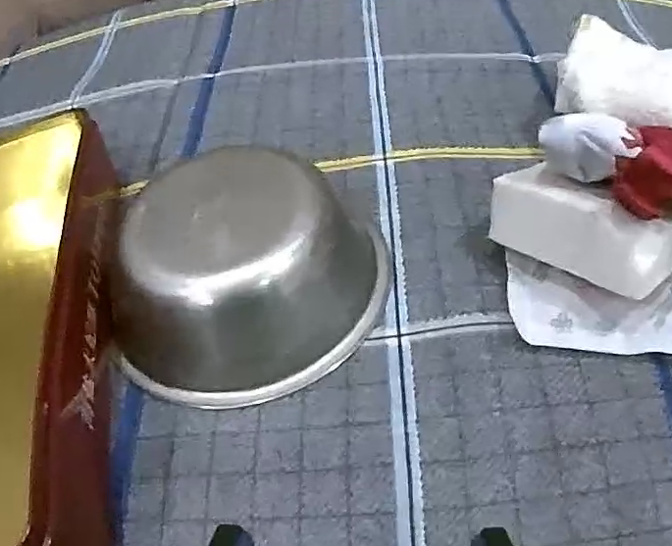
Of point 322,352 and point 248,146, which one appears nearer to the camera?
point 322,352

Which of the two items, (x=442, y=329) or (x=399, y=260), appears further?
(x=399, y=260)

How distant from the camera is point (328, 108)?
34.3cm

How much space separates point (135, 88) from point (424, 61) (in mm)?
192

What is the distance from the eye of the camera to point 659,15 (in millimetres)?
415

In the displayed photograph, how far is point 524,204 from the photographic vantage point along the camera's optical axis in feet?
0.729

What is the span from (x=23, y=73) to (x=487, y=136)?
1.239 ft

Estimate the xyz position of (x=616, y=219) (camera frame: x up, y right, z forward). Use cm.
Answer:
(2.2, 9.9, 19.8)

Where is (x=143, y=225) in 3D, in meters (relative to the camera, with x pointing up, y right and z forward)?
(0.020, -0.076, 0.231)

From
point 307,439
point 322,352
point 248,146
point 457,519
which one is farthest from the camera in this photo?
point 248,146

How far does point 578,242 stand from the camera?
209 mm

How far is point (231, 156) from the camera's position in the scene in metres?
0.252

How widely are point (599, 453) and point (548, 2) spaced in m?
0.373

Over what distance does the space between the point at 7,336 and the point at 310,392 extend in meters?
0.151

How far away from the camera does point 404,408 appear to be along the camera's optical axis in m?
0.210

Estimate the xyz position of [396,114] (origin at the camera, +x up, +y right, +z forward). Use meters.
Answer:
(0.091, 0.033, 0.332)

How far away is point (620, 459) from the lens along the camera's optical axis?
0.185 meters

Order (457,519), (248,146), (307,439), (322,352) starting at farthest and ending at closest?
(248,146)
(322,352)
(307,439)
(457,519)

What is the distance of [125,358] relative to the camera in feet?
0.778

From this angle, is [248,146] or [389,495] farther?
[248,146]

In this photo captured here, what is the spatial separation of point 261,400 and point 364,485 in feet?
0.171

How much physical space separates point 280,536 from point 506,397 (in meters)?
0.094

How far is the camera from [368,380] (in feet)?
0.723
